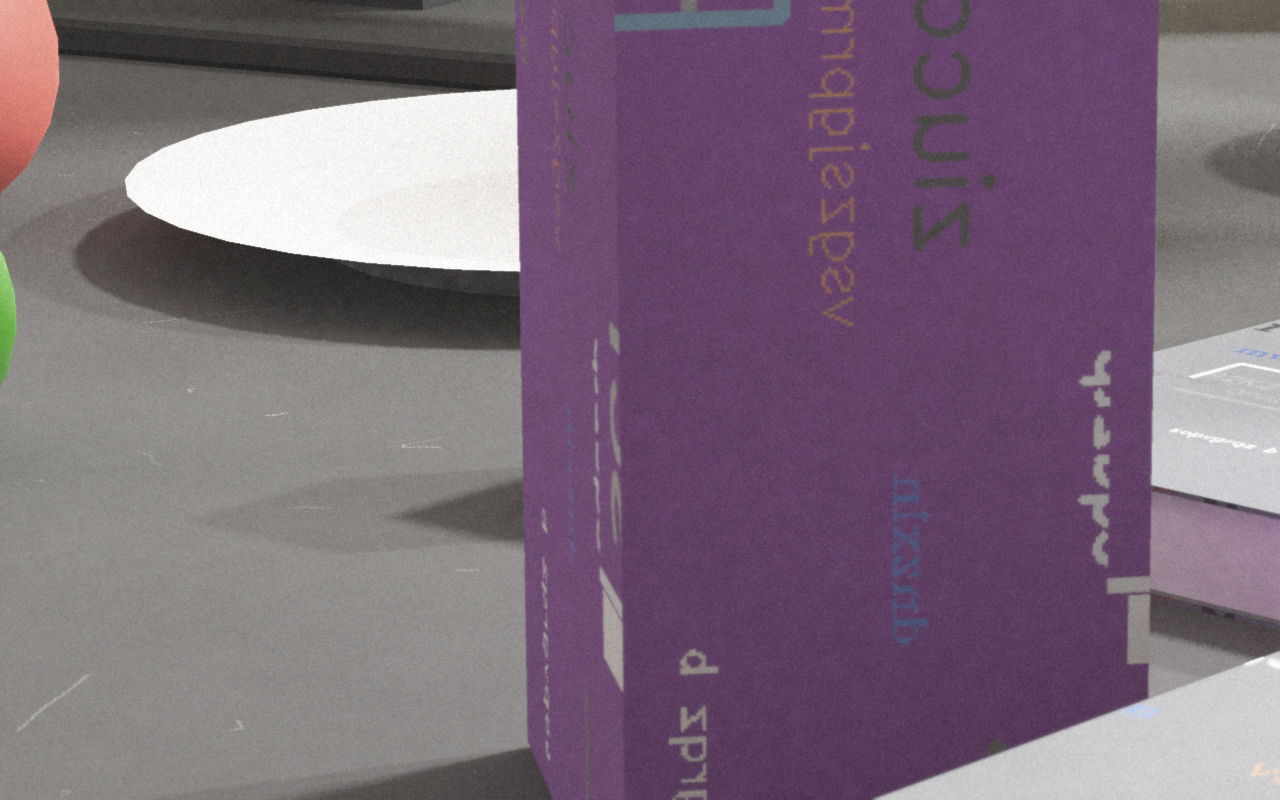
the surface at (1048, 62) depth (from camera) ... 57.2 centimeters.
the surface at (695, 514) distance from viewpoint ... 57.8 centimeters.
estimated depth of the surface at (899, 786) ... 59.1 centimeters.
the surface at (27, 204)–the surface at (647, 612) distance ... 51.9 centimeters.
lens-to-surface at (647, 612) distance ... 58.0 centimeters.
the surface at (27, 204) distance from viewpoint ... 107.5 centimeters.
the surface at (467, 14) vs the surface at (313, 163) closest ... The surface at (313, 163).
